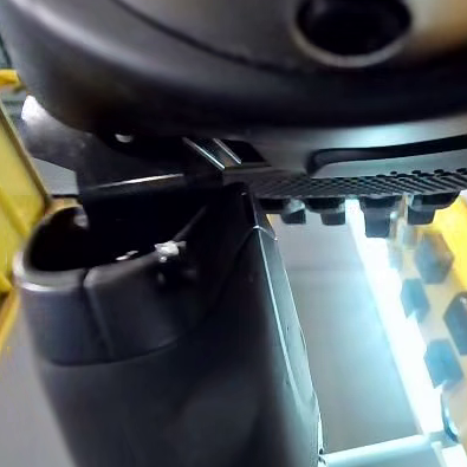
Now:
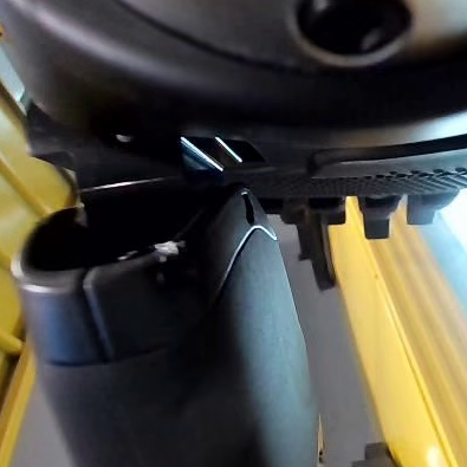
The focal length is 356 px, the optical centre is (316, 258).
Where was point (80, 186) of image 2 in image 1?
on the gripper
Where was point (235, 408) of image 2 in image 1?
on the gripper
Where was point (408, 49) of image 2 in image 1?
on the gripper
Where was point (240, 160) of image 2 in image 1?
on the gripper
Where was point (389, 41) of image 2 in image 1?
on the gripper
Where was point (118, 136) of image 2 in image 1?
on the gripper
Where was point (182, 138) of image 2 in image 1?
on the gripper
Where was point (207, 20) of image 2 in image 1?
on the gripper
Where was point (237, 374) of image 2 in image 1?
on the gripper
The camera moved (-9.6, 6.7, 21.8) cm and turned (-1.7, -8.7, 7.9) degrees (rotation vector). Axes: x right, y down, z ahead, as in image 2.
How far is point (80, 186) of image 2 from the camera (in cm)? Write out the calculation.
Match in image 1: it moves with the camera, so can't triangulate
Depth ≈ 6.1 cm
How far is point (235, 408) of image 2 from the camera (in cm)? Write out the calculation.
Match in image 1: it moves with the camera, so can't triangulate
Depth ≈ 6.1 cm
